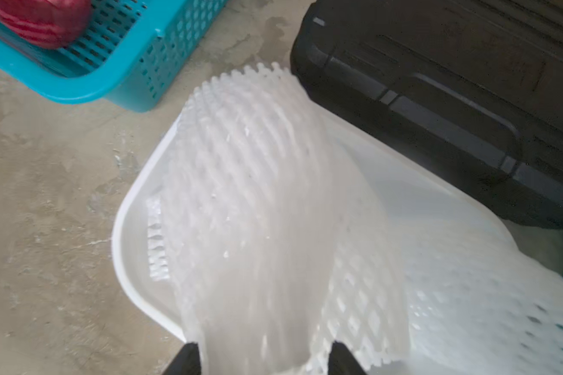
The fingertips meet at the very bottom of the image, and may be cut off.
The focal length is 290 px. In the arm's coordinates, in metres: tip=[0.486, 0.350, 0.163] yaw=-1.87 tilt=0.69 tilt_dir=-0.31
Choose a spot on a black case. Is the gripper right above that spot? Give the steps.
Black case: at (480, 73)
Spot straight below the gripper: (261, 304)
Error right in the picture ≈ 0.148 m
Error up in the picture ≈ 0.151 m
Picture right, in the arm's axes = (cos(yaw), sin(yaw)) = (cos(-1.87), sin(-1.87)) = (-0.295, -0.956)
Picture up, in the arm's axes = (-sin(yaw), cos(yaw)) = (0.956, -0.295)
Move = error right × picture right + error up × picture up = 0.148 × (-0.295, -0.956) + 0.151 × (0.956, -0.295) = (0.101, -0.186) m
Target = tip + move = (0.486, 0.350) + (0.101, -0.186) = (0.587, 0.164) m
Length of the move = √(0.101² + (-0.186)²) = 0.212 m
Lined up (within 0.02 m)? 0.212 ≥ 0.02, so no
